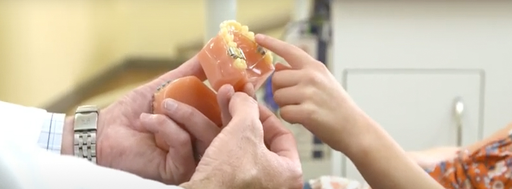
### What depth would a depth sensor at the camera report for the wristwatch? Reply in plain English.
40.1 in or so.

